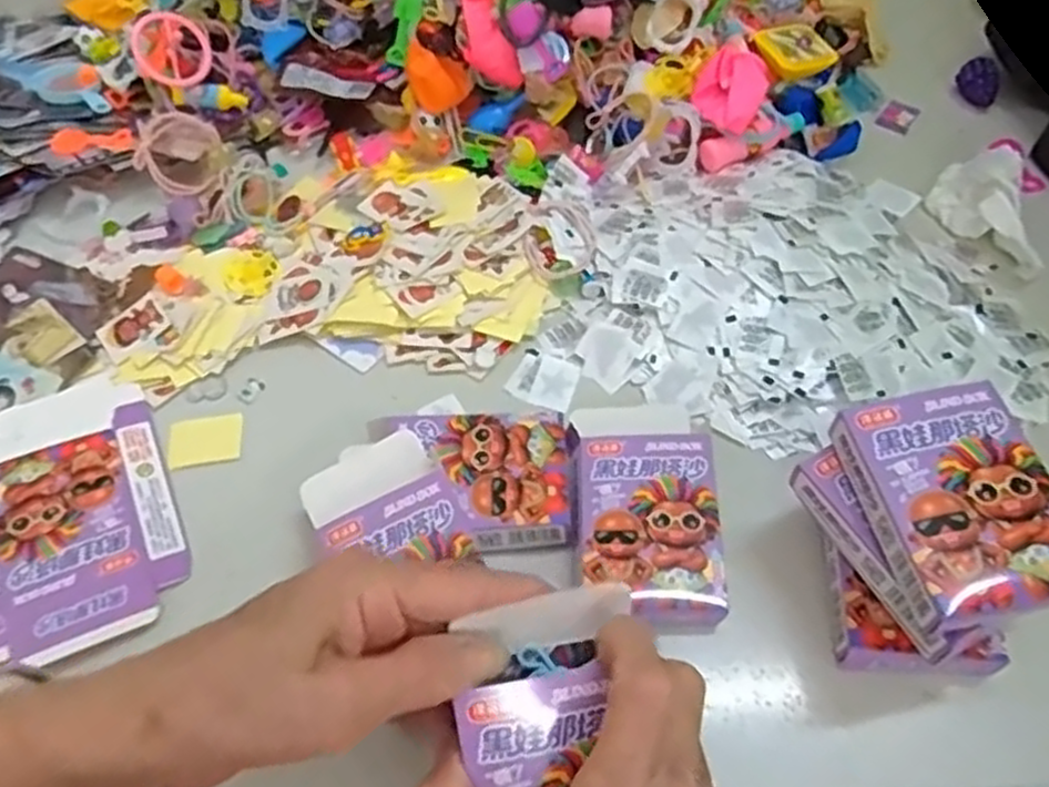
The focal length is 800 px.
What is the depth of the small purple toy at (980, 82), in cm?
55.6
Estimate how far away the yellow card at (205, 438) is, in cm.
44.3
